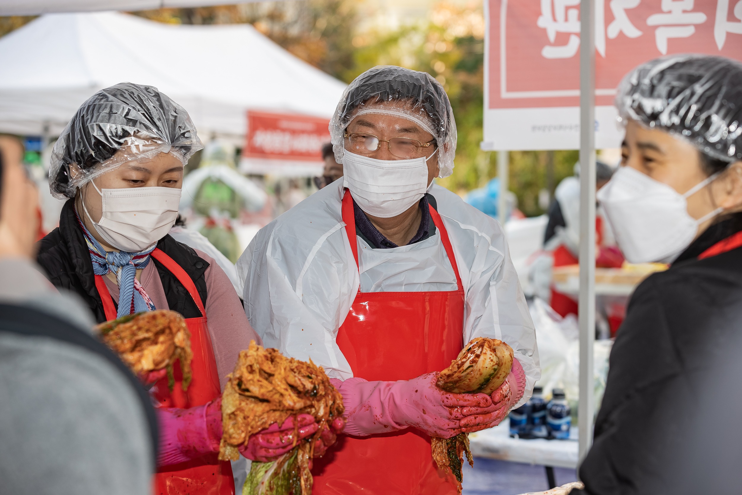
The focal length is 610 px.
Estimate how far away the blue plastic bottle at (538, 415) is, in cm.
345.9
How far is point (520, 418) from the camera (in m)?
3.416
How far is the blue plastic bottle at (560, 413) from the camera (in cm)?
341.2
